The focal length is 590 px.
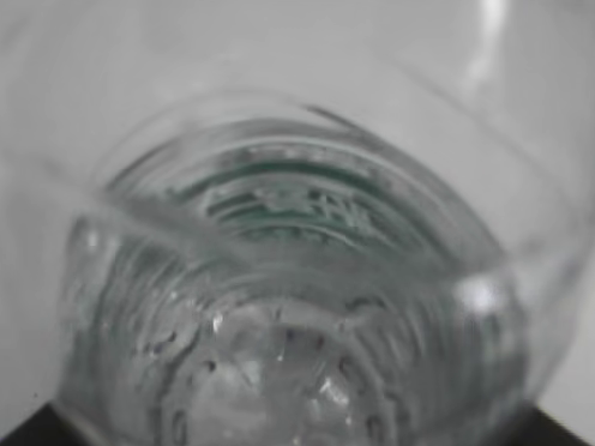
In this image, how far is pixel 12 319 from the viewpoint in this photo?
0.172 m

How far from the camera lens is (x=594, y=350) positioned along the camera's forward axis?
0.561 ft

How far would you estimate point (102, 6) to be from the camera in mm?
262

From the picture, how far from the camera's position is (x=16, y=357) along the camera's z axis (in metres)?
0.165

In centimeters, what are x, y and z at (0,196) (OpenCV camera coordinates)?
(-10.3, -0.9, 20.1)

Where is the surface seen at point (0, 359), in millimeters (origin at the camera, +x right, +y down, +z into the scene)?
(-83, 38, 164)

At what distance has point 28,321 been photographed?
0.561 feet

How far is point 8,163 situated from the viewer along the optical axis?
21.2cm

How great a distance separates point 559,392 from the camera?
0.537ft

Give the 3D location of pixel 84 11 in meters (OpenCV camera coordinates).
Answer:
(-0.096, -0.095, 0.260)

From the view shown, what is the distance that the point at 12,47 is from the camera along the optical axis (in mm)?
247

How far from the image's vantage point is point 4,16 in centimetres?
25.6
